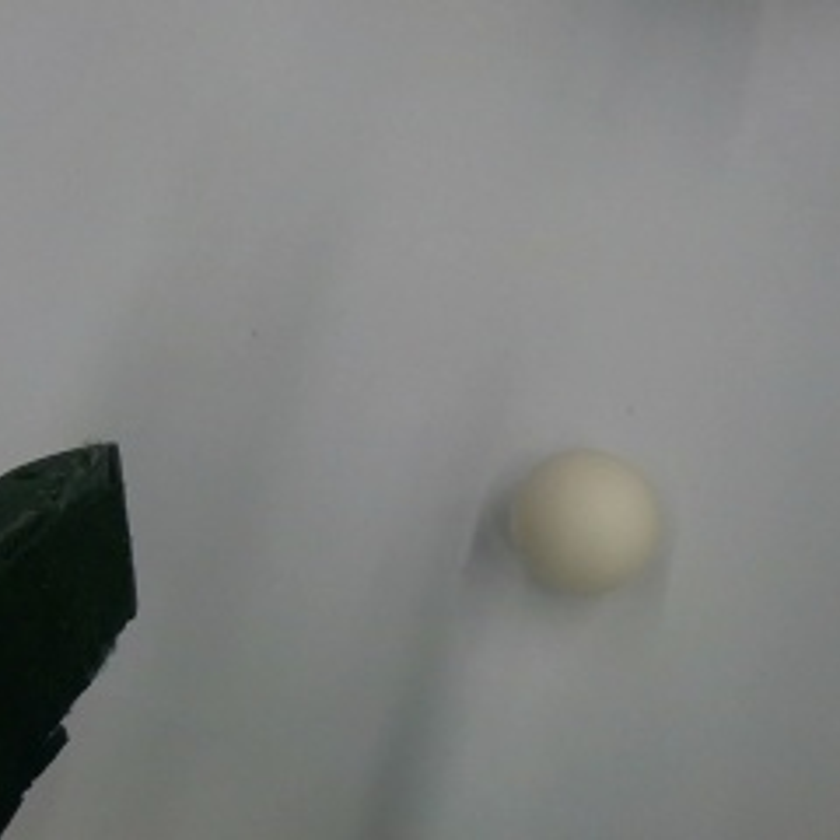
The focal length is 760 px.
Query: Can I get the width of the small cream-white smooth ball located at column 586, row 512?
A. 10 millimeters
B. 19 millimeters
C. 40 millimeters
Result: C
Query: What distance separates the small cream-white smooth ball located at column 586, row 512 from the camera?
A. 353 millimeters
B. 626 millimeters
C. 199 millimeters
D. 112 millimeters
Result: C
